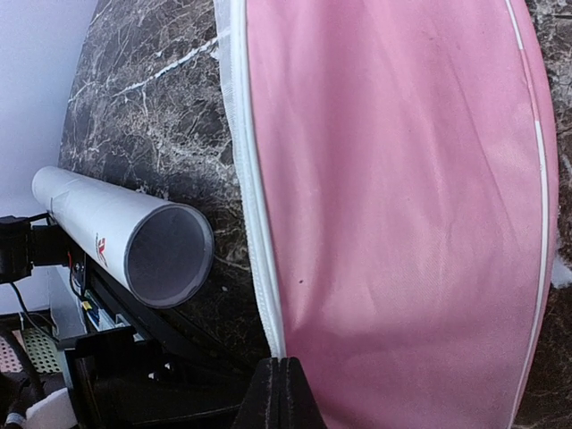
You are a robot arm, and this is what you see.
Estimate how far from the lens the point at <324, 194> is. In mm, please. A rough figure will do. 126 millimetres
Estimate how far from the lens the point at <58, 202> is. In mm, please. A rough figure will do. 246 millimetres
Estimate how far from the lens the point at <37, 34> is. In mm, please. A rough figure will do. 402 millimetres
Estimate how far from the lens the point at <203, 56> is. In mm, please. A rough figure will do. 215 millimetres
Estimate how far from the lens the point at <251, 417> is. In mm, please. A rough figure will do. 61 millimetres
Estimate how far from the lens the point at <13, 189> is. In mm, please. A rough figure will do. 439 millimetres
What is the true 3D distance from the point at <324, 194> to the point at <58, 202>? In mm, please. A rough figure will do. 261 millimetres
